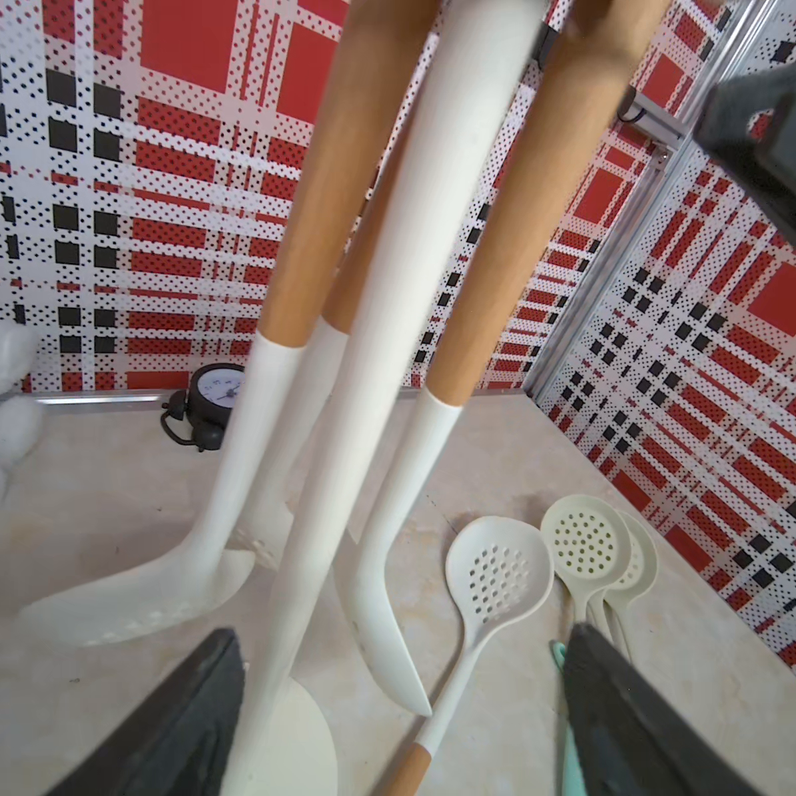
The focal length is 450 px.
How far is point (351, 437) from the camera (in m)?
0.14
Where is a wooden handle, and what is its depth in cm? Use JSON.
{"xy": [627, 26], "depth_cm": 10.2}
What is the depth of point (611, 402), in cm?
81.0
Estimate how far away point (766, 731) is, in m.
0.47
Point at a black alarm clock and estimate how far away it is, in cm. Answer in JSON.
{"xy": [205, 401], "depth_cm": 48.3}
